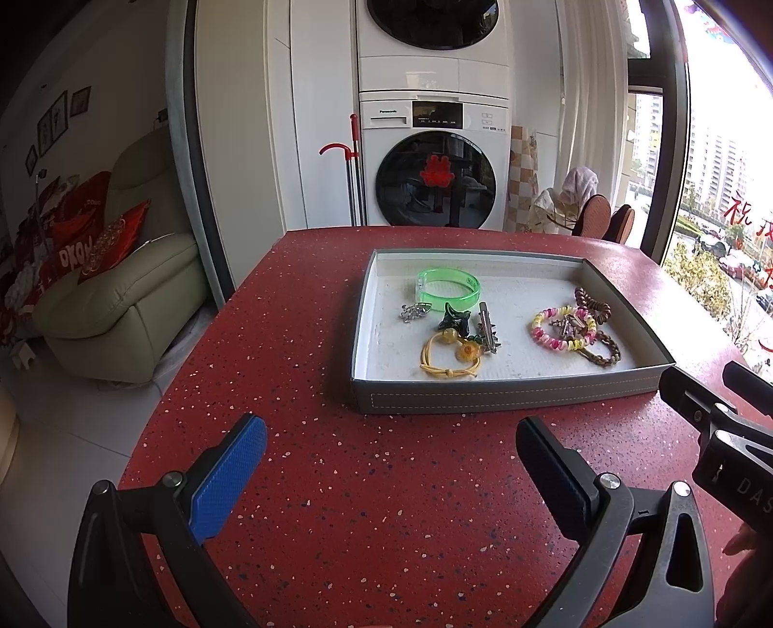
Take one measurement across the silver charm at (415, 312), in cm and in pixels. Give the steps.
Physical size ≈ 3.2 cm
Endpoints: (399, 315), (430, 310)
Apparent size = √((430 − 399)² + (315 − 310)²) = 31 px
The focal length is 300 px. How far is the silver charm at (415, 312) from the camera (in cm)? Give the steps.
Distance from the camera = focal length × physical size ÷ apparent size = 300 × 3.2 ÷ 31 = 31.0 cm
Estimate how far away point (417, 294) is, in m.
0.313
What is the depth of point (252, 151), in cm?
74.9
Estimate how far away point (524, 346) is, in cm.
25.6
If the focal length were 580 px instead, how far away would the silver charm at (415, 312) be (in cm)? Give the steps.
Distance from the camera = focal length × physical size ÷ apparent size = 580 × 3.2 ÷ 31 = 59.9 cm
